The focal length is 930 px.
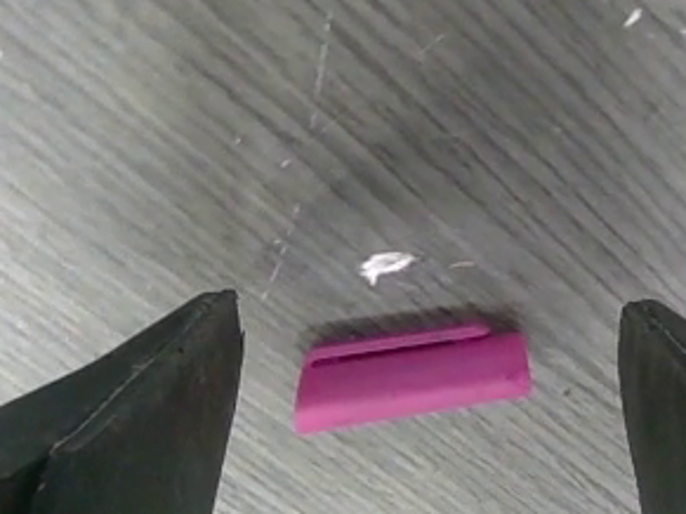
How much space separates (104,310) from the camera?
166 mm

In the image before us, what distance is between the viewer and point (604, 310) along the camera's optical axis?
0.161 metres

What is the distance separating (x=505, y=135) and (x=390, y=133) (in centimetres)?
1.8

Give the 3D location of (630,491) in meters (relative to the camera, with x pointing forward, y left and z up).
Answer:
(0.183, -0.058, -0.047)

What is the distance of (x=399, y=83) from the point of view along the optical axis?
14.0cm

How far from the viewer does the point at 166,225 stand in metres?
0.156

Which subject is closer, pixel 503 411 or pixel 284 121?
pixel 284 121

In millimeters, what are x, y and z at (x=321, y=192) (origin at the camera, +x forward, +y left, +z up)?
(151, 3, 11)

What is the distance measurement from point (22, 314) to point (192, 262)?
3.2 centimetres

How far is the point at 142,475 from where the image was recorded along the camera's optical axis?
0.107 meters

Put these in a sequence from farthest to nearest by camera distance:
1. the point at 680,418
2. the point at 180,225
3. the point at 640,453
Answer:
the point at 180,225, the point at 640,453, the point at 680,418

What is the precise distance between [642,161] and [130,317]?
0.091 metres

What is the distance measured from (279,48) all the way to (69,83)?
3.3 centimetres

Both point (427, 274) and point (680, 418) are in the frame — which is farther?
point (427, 274)

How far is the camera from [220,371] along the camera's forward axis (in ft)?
0.463

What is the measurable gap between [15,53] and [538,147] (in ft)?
0.265

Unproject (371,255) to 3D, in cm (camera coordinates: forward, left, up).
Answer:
(15.7, -0.5, 0.0)

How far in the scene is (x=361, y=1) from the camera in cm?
13.4

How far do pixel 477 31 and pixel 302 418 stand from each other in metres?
0.072

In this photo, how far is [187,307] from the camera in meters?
0.139

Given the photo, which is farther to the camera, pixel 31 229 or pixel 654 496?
pixel 31 229

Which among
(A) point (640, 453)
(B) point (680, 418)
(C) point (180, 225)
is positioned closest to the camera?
(B) point (680, 418)

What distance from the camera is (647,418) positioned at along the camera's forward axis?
5.06 inches
